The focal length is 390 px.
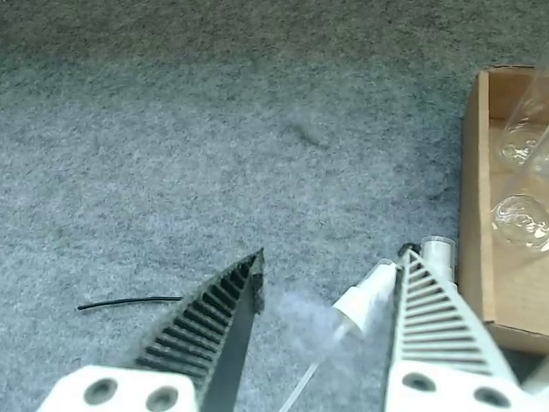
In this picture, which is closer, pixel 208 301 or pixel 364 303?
pixel 208 301

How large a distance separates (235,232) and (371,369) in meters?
0.11

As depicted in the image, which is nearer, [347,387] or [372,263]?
[347,387]

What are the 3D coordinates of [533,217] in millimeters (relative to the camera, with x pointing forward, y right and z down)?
(226, 151, 7)

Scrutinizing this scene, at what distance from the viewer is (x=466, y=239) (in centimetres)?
20.8

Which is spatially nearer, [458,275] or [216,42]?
[458,275]

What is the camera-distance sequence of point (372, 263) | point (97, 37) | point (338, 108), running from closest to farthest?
point (372, 263) < point (338, 108) < point (97, 37)

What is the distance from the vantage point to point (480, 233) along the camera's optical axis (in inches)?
7.26

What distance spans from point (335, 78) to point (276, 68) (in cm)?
4.9

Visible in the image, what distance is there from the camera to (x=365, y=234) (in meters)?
0.24

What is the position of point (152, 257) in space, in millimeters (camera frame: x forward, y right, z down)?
(248, -78, 33)

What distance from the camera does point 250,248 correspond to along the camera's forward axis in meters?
0.24

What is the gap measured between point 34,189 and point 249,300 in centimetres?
23.9

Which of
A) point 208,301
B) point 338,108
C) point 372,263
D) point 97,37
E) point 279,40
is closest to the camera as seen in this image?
point 208,301

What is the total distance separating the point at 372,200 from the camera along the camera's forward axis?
246mm

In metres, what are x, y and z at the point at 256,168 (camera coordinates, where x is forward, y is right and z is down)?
(0.269, -0.012, -0.026)

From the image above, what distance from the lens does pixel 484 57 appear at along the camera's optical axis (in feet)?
0.95

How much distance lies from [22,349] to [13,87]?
0.23m

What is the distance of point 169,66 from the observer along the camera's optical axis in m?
0.33

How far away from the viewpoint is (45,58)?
0.35 metres

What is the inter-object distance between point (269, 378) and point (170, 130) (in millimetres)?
190

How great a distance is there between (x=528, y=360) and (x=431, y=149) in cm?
13.4

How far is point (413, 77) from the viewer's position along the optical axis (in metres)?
0.29
